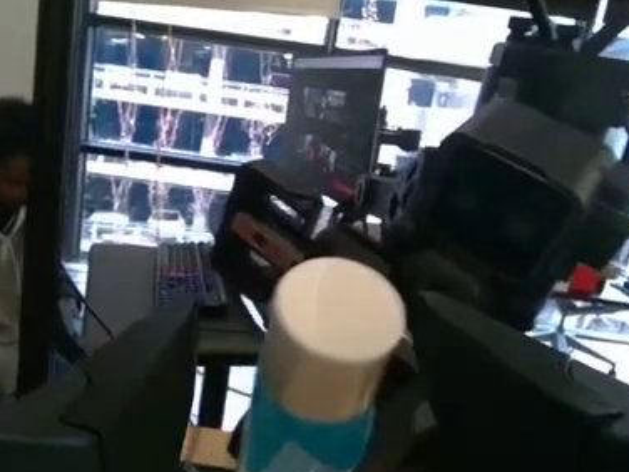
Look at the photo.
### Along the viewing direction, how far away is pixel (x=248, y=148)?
364.4 cm

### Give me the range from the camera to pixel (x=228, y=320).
113.8 cm

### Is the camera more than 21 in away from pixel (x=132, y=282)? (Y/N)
Y

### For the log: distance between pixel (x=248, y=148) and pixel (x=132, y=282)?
252.9 cm

